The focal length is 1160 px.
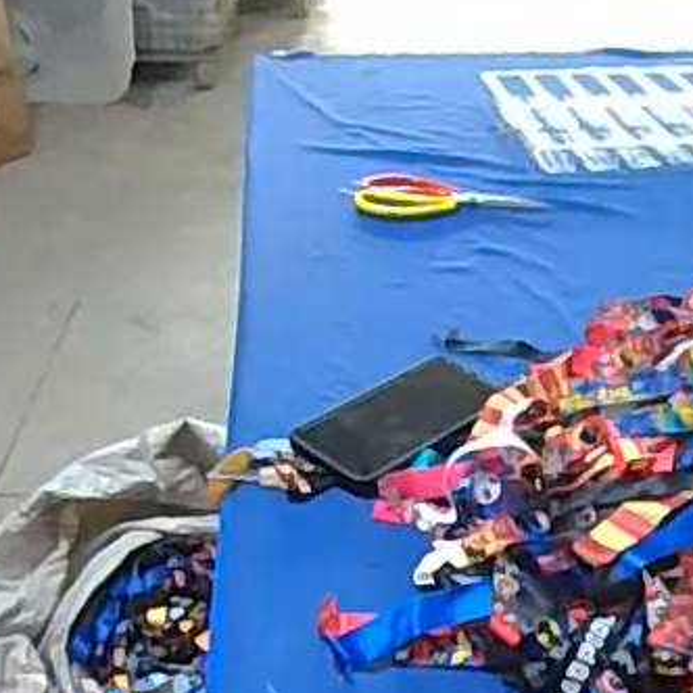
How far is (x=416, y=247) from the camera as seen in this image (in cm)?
117.8

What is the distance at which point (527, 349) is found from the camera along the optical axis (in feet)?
3.169

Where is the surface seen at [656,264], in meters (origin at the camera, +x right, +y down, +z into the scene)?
(0.313, -0.083, 1.163)

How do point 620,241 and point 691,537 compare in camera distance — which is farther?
point 620,241

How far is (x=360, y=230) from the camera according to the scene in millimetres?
1207

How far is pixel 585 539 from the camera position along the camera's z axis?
0.659 metres

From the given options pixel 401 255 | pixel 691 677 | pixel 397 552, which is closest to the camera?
pixel 691 677

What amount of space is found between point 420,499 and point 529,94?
102.1 cm

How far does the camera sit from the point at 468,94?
1.656 metres

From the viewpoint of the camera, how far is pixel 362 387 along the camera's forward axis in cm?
89.9

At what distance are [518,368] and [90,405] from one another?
5.267 ft

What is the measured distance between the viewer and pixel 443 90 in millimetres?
1695

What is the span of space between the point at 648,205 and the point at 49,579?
80.6 cm

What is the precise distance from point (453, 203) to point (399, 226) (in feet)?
0.244

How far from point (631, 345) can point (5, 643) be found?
2.711 feet

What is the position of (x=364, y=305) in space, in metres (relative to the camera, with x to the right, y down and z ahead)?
(0.016, -0.037, 1.054)

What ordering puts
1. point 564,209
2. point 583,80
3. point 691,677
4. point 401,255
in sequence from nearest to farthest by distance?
1. point 691,677
2. point 401,255
3. point 564,209
4. point 583,80

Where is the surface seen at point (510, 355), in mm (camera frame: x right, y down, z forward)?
(137, 8, 966)

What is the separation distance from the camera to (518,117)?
1562 mm

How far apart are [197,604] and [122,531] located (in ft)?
0.451

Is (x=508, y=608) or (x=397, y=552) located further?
(x=397, y=552)

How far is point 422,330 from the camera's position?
100.2 cm

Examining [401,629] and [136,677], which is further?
[136,677]
